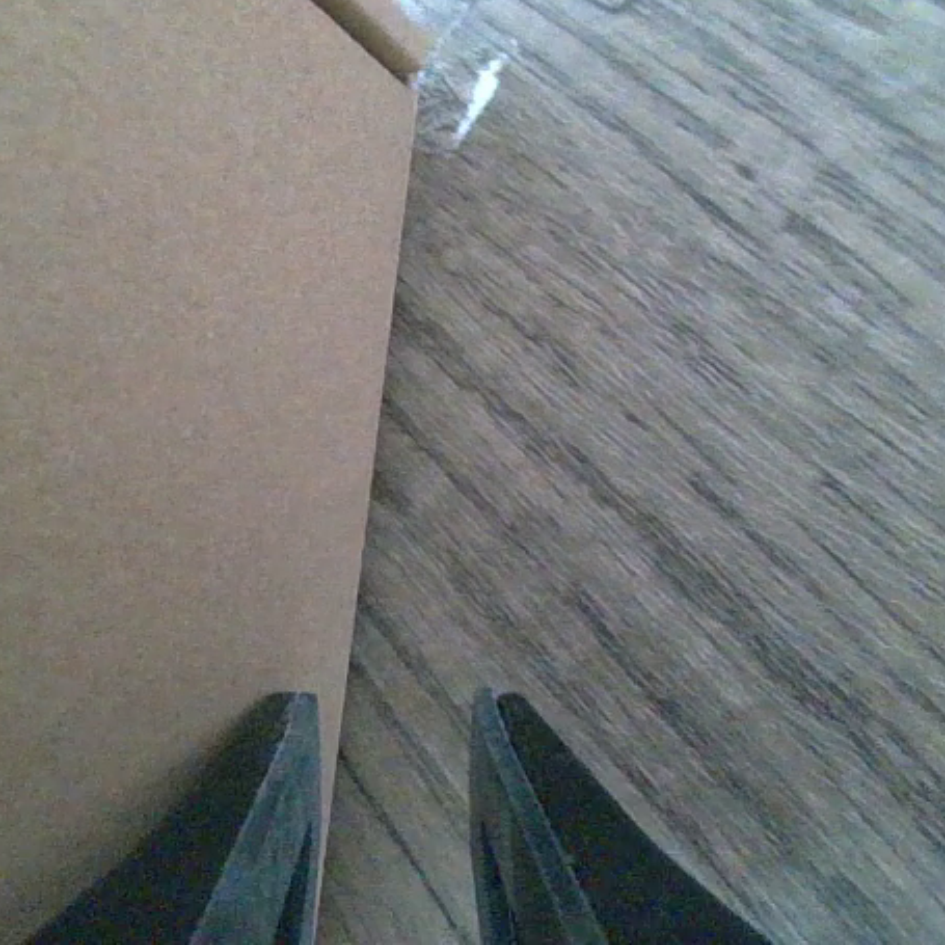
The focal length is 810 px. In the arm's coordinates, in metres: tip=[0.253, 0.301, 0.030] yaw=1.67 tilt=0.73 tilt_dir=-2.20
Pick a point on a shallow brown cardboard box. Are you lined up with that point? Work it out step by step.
Shallow brown cardboard box: at (63, 206)
Going straight down, the gripper lands at: (467, 702)
Error right in the picture ≈ -0.002 m
Error up in the picture ≈ 0.051 m
Picture right, in the arm's axes = (cos(yaw), sin(yaw)) = (cos(1.67), sin(1.67)) = (-0.099, 0.995)
Picture up, in the arm's axes = (-sin(yaw), cos(yaw)) = (-0.995, -0.099)
Move = error right × picture right + error up × picture up = -0.002 × (-0.099, 0.995) + 0.051 × (-0.995, -0.099) = (-0.051, -0.007) m
New position = tip + move = (0.253, 0.301) + (-0.051, -0.007) = (0.202, 0.294) m
Length of the move = √((-0.051)² + (-0.007)²) = 0.051 m
Lined up (within 0.02 m)? 0.051 ≥ 0.02, so no
